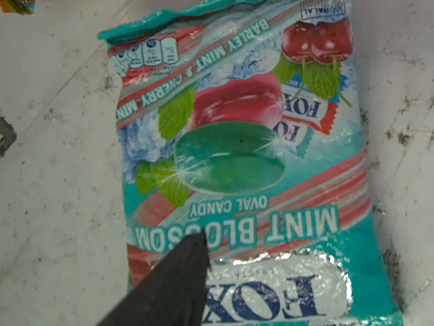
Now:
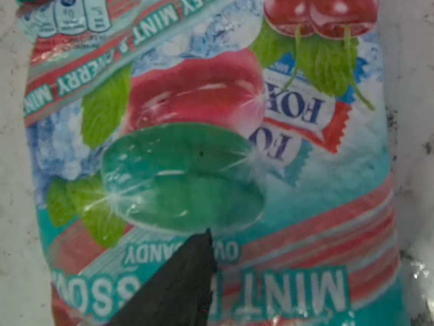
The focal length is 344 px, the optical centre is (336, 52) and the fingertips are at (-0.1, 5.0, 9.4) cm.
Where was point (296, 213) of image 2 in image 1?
[304, 175]
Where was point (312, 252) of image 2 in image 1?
[315, 197]
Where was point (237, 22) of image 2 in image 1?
[264, 55]
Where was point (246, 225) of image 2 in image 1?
[272, 184]
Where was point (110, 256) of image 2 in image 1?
[179, 212]
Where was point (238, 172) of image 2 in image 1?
[266, 151]
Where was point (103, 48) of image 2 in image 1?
[173, 74]
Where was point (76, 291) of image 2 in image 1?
[156, 237]
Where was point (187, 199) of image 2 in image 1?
[232, 171]
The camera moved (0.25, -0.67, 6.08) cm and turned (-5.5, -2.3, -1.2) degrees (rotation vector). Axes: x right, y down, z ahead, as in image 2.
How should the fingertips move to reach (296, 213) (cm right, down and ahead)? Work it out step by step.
In image 1: (304, 175)
Lens distortion: small
Without the rotation = (304, 175) rotated by (5.5, 2.3, 1.2) degrees = (316, 138)
Parallax in y = 138 − 213 = -75 px
Pixels from centre = 138 − 52 = 86 px
Depth = (focal length × move down − pixels from centre × move ahead) ÷ parallax = (344 × (-0.67) − 86 × 6.08) ÷ (-75) = (-230.48 − 522.88) ÷ (-75) = -753.36 ÷ (-75) = 10.0 cm
Right of the camera ≈ -1.2 cm
Down from the camera ≈ 4.4 cm
Offset = (right, down, depth) − fingertips = (-1.2, 4.4, 10.0) − (-0.1, 5.0, 9.4) = (-1.1, -0.6, 0.6) cm
Between the fingers? maybe
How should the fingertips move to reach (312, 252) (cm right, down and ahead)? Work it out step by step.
In image 1: (315, 197)
Lens distortion: small
Without the rotation = (315, 197) rotated by (5.5, 2.3, 1.2) degrees = (327, 159)
Parallax in y = 159 − 252 = -93 px
Pixels from centre = 159 − 52 = 107 px
Depth = (focal length × move down − pixels from centre × move ahead) ÷ parallax = (344 × (-0.67) − 107 × 6.08) ÷ (-93) = (-230.48 − 650.56) ÷ (-93) = -881.04 ÷ (-93) = 9.5 cm
Right of the camera ≈ -0.7 cm
Down from the camera ≈ 5.2 cm
Offset = (right, down, depth) − fingertips = (-0.7, 5.2, 9.5) − (-0.1, 5.0, 9.4) = (-0.6, 0.2, 0.1) cm
Between the fingers? yes
